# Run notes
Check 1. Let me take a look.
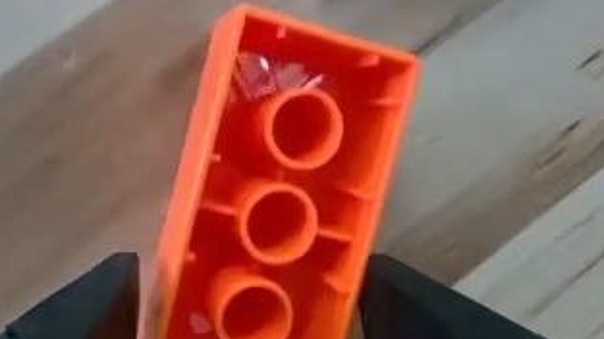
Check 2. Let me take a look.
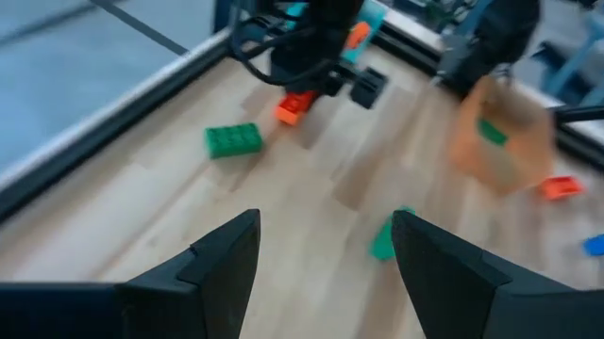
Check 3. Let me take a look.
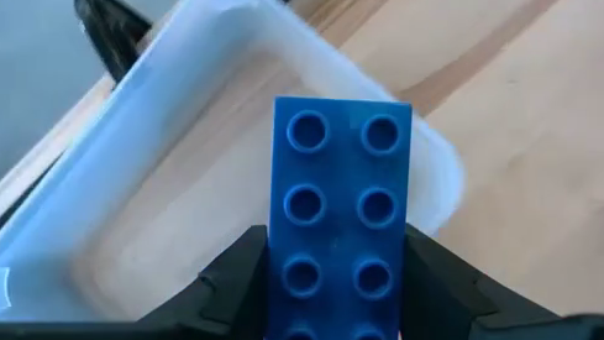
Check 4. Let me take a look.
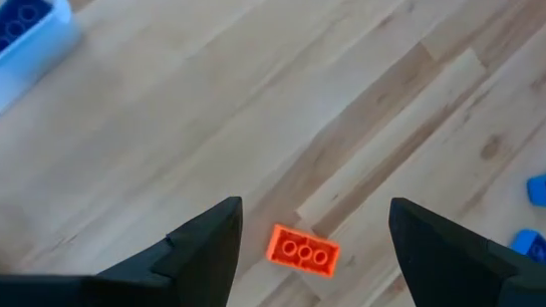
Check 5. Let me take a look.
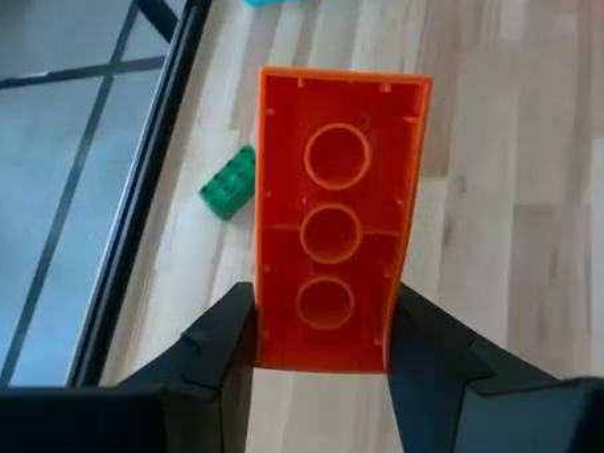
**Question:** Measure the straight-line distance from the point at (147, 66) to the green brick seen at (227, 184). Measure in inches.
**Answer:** 75.9 inches

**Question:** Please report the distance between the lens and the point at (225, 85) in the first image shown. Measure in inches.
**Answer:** 3.8 inches

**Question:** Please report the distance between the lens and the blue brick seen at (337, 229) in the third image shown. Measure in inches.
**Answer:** 3.6 inches

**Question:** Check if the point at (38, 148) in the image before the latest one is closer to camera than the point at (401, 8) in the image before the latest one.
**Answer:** Yep

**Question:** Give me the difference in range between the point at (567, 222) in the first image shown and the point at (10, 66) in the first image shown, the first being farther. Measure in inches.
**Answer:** 1.6 inches

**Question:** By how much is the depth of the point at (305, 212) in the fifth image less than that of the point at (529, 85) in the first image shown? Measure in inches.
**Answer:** 2.1 inches

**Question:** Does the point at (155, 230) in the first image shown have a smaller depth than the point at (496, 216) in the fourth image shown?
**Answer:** Yep

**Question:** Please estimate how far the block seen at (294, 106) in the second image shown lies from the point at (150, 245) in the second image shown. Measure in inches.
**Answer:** 8.9 inches

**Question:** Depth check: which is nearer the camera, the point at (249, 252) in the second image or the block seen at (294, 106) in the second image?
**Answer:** The point at (249, 252) in the second image

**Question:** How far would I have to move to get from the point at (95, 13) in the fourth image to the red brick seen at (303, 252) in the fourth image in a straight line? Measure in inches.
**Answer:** 11.5 inches

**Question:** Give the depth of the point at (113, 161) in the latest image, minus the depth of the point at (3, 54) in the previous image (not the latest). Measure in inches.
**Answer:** 64.9 inches

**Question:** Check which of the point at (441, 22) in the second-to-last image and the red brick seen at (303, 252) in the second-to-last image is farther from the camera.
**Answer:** The point at (441, 22) in the second-to-last image

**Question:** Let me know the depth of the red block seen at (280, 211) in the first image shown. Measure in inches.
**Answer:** 4.1 inches

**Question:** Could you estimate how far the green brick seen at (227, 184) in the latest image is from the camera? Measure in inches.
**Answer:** 14.6 inches

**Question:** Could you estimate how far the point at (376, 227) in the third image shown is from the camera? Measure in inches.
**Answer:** 3.5 inches

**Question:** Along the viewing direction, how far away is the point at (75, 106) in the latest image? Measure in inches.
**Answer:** 84.1 inches

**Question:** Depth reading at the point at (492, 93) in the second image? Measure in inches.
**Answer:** 22.0 inches

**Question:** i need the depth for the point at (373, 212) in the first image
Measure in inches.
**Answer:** 4.1 inches

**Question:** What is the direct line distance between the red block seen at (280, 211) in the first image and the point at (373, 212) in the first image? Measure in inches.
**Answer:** 0.6 inches

